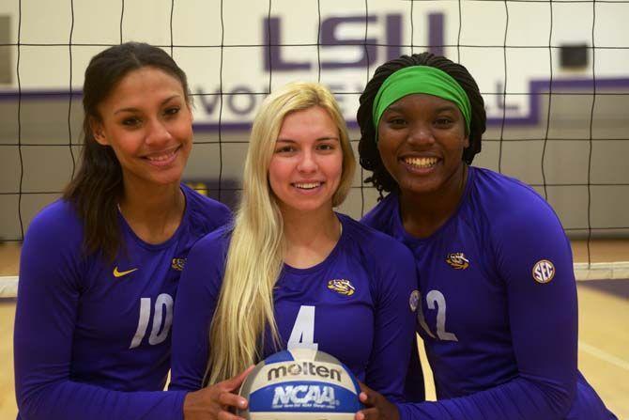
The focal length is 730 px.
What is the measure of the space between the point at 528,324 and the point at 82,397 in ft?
3.70

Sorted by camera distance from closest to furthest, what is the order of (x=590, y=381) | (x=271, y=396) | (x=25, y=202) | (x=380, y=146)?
1. (x=271, y=396)
2. (x=380, y=146)
3. (x=590, y=381)
4. (x=25, y=202)

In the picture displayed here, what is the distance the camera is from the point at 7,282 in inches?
130

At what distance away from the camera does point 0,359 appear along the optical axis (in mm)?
4254

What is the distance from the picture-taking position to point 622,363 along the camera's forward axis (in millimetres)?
4152

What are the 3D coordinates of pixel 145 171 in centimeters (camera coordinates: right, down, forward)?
(-45, -10, 193)

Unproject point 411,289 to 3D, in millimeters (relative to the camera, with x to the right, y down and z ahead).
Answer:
(253, 207, 1903)

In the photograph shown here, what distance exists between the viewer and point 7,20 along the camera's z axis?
711cm

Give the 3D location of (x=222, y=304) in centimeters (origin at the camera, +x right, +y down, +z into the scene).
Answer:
(-23, 24, 182)

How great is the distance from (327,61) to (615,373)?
410cm

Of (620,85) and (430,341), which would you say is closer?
(430,341)

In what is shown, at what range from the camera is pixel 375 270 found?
1.90 metres

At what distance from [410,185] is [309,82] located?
1.25 feet

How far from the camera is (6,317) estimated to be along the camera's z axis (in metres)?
5.30

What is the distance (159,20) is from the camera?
6961mm

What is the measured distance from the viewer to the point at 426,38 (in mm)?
7152

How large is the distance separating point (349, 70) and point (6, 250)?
3.93 meters

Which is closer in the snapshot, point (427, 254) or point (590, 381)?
point (427, 254)

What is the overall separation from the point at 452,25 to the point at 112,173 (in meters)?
5.85

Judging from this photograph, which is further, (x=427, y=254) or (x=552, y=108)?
(x=552, y=108)

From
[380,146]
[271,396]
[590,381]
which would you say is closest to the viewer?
[271,396]

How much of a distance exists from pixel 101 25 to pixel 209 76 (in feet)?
3.57

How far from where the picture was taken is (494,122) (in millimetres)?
7391
